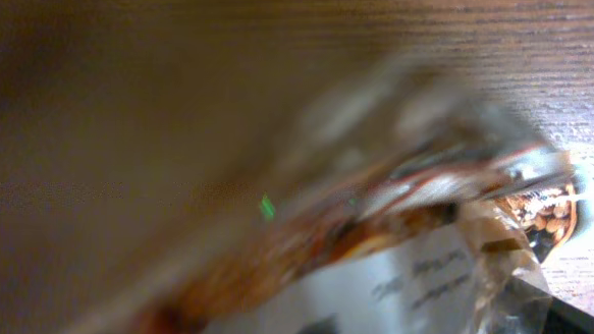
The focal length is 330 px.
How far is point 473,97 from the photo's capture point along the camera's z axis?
0.278ft

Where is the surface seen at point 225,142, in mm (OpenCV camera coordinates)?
(-20, -7, 92)

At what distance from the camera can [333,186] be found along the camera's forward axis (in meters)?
0.09

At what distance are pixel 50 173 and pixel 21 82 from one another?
0.03 metres

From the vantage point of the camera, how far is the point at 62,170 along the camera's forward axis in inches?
3.83

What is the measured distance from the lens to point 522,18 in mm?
76

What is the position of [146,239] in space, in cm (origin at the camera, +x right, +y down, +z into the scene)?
(-4.8, 2.3, 10.5)

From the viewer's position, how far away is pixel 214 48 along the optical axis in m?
0.08

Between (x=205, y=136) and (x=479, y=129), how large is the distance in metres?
0.07

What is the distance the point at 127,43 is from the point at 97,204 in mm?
50

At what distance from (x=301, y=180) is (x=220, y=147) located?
24 mm

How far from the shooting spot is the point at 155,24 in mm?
79

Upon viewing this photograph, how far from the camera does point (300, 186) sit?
0.10m

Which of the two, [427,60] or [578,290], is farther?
[578,290]

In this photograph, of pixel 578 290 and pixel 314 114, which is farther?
pixel 578 290

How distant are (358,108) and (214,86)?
0.04m

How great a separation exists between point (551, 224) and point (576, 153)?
25 millimetres

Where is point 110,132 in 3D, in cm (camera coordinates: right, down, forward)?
(-5.1, -0.9, 9.2)

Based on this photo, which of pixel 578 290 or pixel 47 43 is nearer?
pixel 47 43

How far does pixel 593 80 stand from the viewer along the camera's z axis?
0.267 feet

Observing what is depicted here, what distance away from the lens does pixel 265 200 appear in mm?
97
